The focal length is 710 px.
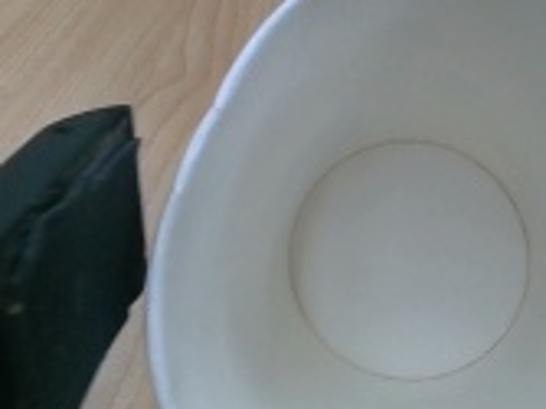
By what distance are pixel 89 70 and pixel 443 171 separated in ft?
0.87

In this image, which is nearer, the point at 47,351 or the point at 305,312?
the point at 47,351

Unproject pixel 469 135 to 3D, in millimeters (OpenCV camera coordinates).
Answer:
(31, -11, 108)

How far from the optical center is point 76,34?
1.171 ft

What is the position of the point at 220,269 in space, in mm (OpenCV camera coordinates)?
(-7, 9, 98)

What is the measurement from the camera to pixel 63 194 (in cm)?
8.0

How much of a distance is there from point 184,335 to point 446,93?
1.98 inches

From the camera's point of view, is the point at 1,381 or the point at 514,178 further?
the point at 514,178

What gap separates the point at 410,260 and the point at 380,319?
1.1 cm

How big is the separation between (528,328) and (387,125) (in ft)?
0.12

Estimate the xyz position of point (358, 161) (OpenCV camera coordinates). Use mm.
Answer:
(14, -7, 114)

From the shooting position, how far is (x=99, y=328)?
0.09 meters

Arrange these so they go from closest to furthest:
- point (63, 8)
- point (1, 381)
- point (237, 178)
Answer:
point (1, 381) → point (237, 178) → point (63, 8)

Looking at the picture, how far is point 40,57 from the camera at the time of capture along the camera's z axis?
345 mm

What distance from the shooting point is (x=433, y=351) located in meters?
0.11

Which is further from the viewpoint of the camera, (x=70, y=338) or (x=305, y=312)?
(x=305, y=312)

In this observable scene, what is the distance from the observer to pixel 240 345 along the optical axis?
100 millimetres

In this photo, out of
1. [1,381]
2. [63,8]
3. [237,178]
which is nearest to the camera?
[1,381]

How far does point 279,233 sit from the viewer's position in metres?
0.11

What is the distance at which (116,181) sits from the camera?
88 millimetres

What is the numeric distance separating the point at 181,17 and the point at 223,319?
30.5cm

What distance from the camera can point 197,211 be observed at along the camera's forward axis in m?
0.09
